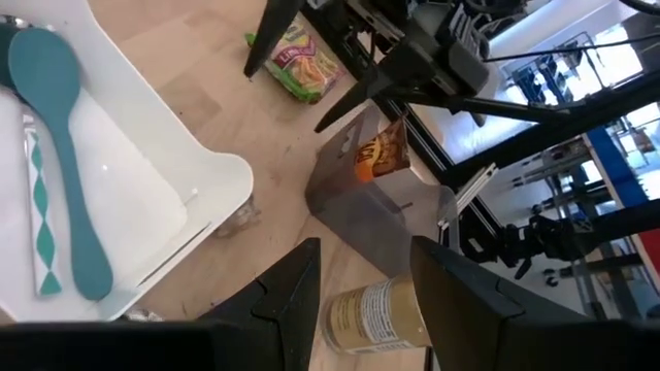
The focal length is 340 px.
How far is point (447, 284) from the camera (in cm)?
7.9
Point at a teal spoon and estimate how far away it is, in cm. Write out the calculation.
Location: (44, 72)
Edge pixels: (31, 28), (111, 286)
Size in pixels = √((111 − 31)² + (286 − 28)²) = 270 px
Actual size ≈ 17.1 cm
Depth = focal length × actual size / size in pixels = 340 × 17.1 / 270 = 21.5 cm
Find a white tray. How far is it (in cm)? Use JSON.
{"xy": [166, 187], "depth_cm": 25.9}
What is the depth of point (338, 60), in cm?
56.1
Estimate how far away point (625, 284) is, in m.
3.02
